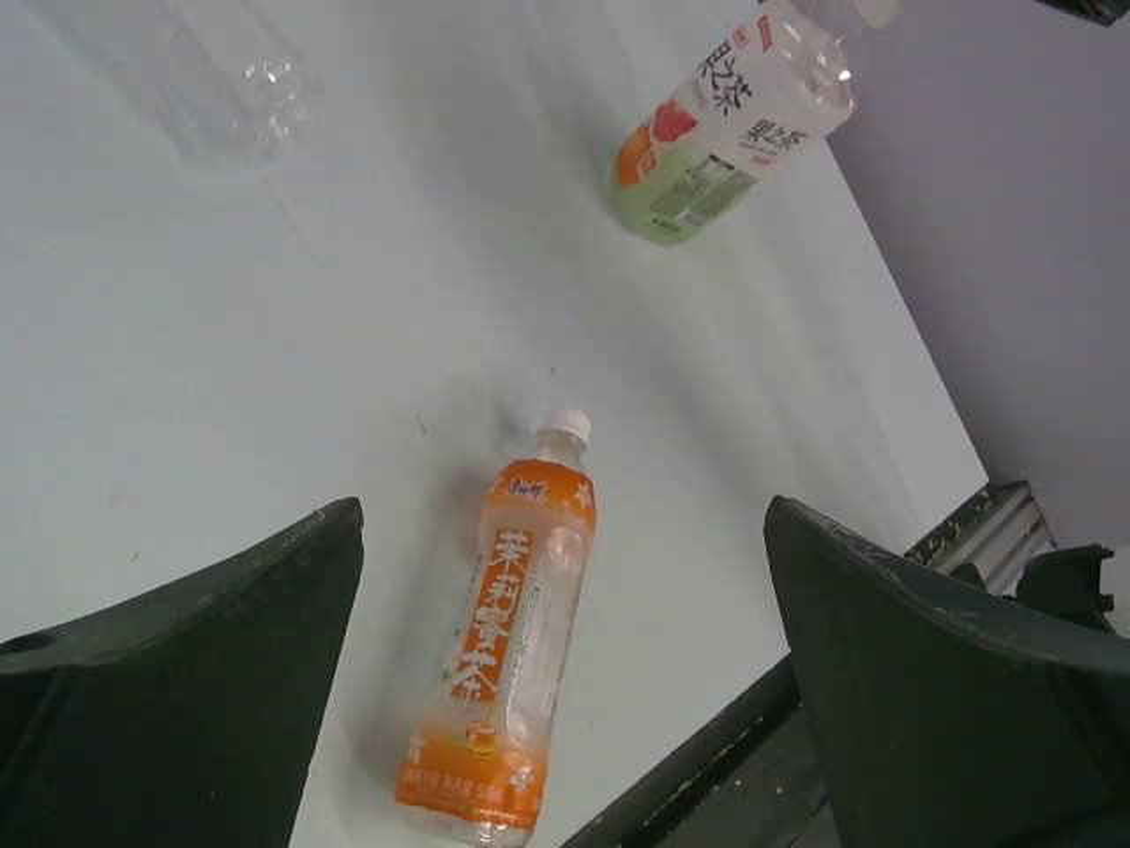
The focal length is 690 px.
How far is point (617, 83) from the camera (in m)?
0.603
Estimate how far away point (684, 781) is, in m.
0.412
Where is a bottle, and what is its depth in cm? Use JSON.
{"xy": [770, 92], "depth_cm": 43.2}
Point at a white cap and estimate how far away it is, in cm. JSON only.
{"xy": [562, 419], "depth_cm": 39.6}
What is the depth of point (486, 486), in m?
0.401
